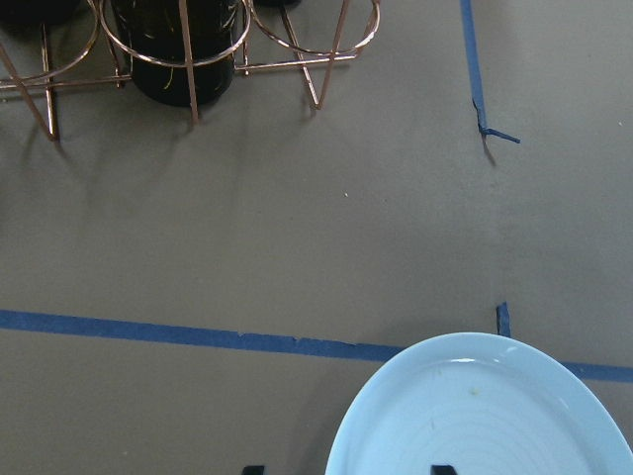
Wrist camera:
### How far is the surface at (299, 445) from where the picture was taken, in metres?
~0.245 m

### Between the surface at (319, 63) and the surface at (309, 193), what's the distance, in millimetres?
~111 mm

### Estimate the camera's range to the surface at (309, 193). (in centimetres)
~30.4 cm

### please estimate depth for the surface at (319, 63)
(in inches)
~13.7 in

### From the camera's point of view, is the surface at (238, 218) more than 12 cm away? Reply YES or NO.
YES

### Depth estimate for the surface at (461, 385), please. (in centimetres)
~26.6 cm

